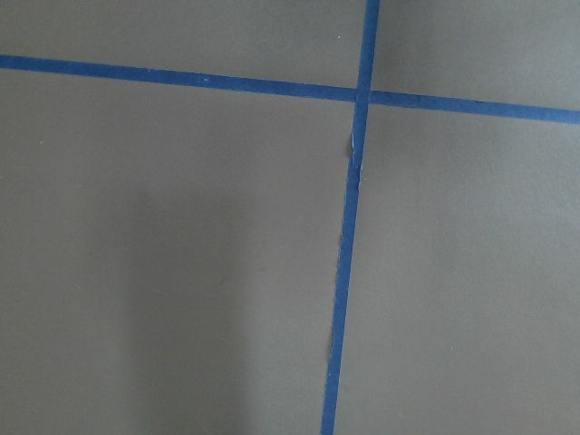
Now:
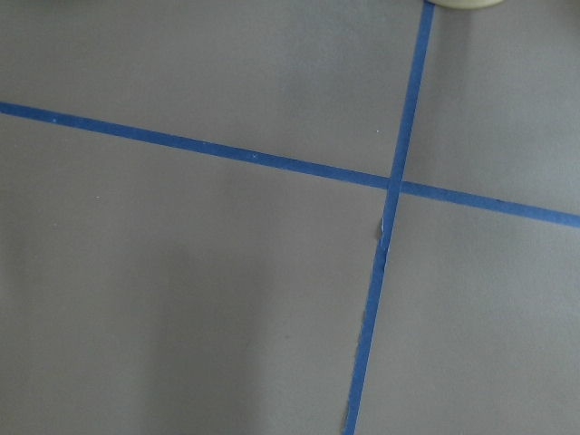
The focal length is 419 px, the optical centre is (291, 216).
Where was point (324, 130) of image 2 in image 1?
[280, 42]
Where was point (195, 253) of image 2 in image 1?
[155, 192]
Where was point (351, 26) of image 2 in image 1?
out of view
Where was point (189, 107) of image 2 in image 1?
[128, 31]
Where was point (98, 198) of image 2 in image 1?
[42, 143]
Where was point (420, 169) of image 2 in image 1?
[388, 76]
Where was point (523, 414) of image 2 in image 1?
[514, 323]
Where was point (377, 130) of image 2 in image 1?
[338, 36]
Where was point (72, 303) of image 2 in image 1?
[33, 257]
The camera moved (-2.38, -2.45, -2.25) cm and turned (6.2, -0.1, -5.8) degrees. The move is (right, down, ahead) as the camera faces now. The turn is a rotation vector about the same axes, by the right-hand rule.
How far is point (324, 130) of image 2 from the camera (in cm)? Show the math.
Same point in image 1: (280, 42)
Lens distortion: small
Without the rotation = (280, 42) rotated by (-6.2, 0.1, 5.8) degrees = (296, 93)
Shift in y = 93 - 130 = -37 px
Pixels from centre = 93 - 216 = -123 px
Depth = (focal length * move down - pixels from centre * move ahead) / shift = (419 * (-2.45) - (-123) * (-2.25)) / (-37) = (-1026.55 - 276.75) / (-37) = -1303.3 / (-37) = 35.2 cm
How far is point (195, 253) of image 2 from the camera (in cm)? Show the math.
Same point in image 1: (155, 192)
Lens distortion: small
Without the rotation = (155, 192) rotated by (-6.2, 0.1, 5.8) degrees = (157, 224)
Shift in x = 157 - 195 = -38 px
Pixels from centre = 157 - 291 = -134 px
Depth = (focal length * move right - pixels from centre * move ahead) / shift = (419 * (-2.38) - (-134) * (-2.25)) / (-38) = (-997.22 - 301.5) / (-38) = -1298.72 / (-38) = 34.2 cm
